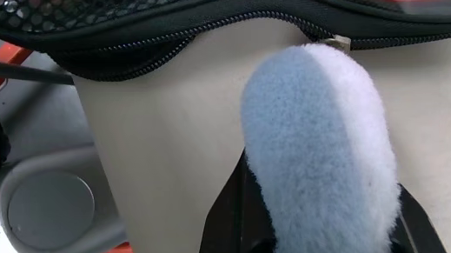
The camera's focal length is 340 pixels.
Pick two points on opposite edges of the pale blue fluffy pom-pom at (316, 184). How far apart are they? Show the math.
True size ≈ 2.7 cm
Endpoints: (262, 195), (397, 170)
Apparent size = √((397 − 262)² + (195 − 170)²) = 137 px
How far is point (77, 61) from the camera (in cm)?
12.9
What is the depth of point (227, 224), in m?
0.063
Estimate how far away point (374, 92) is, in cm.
7.5
